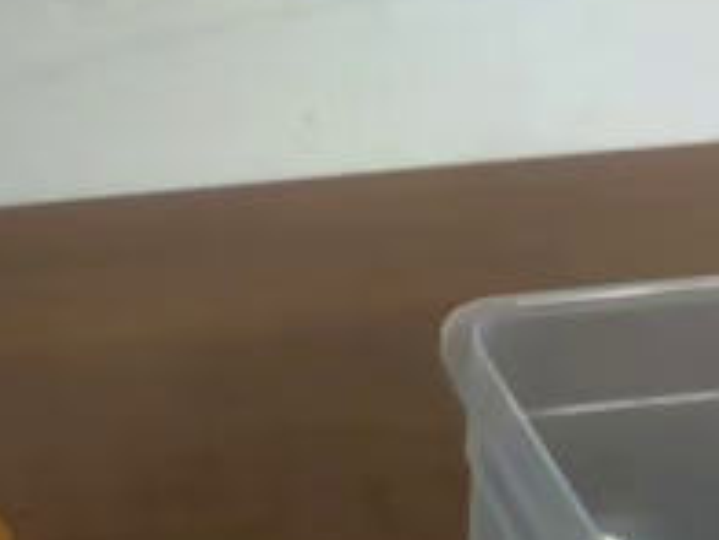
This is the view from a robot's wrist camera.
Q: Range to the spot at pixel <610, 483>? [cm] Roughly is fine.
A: roughly 33cm
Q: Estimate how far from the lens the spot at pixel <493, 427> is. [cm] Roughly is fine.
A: roughly 27cm
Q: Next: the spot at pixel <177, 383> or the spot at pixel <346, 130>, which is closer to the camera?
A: the spot at pixel <177, 383>
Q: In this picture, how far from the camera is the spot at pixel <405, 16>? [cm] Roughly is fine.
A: roughly 62cm
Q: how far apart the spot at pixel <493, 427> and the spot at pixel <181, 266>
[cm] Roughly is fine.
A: roughly 30cm
